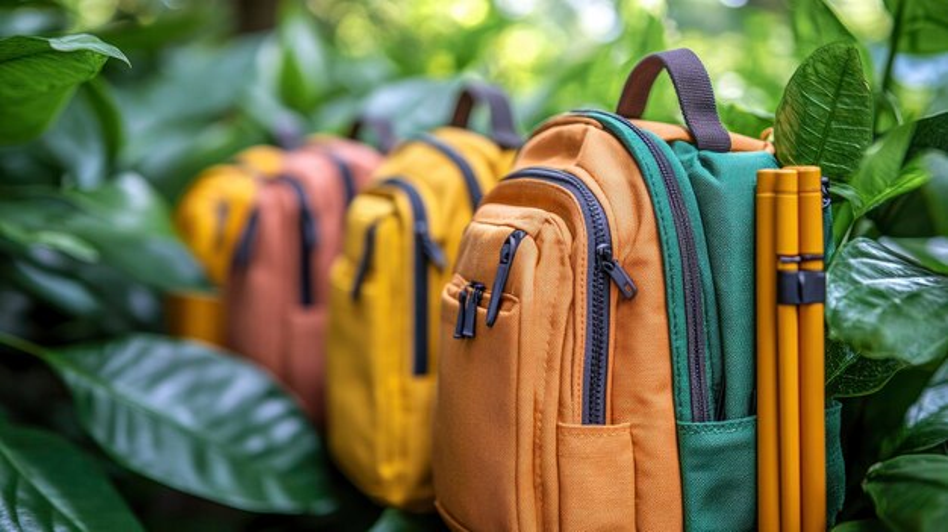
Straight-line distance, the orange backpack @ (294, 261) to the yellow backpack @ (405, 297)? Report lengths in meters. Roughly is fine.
0.16 meters
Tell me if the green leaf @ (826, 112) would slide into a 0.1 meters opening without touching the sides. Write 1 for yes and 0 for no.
1
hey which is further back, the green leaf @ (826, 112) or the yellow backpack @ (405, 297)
the yellow backpack
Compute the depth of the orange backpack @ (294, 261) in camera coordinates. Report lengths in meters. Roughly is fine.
0.97 meters
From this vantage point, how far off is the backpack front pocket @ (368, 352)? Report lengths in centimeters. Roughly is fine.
83 centimeters
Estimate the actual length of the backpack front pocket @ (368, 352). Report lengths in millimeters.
177 millimeters
